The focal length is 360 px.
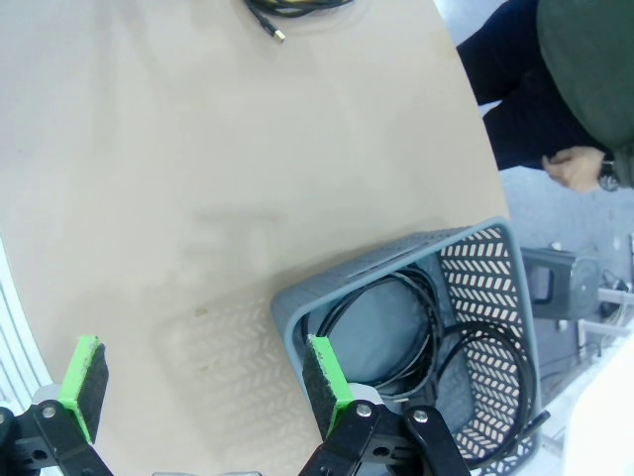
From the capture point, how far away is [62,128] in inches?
11.86

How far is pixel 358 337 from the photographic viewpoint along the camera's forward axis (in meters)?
0.379

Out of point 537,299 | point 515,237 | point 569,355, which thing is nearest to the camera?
point 515,237

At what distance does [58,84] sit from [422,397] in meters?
0.560

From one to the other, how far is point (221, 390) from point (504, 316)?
11.90 inches

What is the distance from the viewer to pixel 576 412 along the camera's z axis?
1.755 ft

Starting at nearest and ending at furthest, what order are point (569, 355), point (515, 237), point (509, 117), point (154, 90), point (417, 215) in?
point (515, 237) < point (154, 90) < point (417, 215) < point (509, 117) < point (569, 355)

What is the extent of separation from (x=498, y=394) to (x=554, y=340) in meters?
1.107

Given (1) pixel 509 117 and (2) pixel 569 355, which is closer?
(1) pixel 509 117

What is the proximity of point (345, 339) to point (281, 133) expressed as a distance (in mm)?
225

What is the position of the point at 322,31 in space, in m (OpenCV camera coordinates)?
(0.006, -0.240, 0.355)

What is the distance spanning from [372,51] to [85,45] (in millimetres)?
333

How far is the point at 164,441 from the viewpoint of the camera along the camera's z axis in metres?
0.332

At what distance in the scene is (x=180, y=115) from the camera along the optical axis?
1.078 ft

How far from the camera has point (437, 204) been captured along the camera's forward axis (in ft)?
1.266

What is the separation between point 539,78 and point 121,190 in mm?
642

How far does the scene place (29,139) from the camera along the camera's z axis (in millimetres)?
292

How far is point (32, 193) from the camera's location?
29.6cm

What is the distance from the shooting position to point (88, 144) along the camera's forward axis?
30.9 centimetres

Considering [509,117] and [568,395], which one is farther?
[568,395]

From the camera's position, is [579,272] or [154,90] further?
[579,272]

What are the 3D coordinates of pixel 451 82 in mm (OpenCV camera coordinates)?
(164, -198, 387)

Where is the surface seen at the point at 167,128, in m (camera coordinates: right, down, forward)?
(-0.150, -0.117, 0.327)
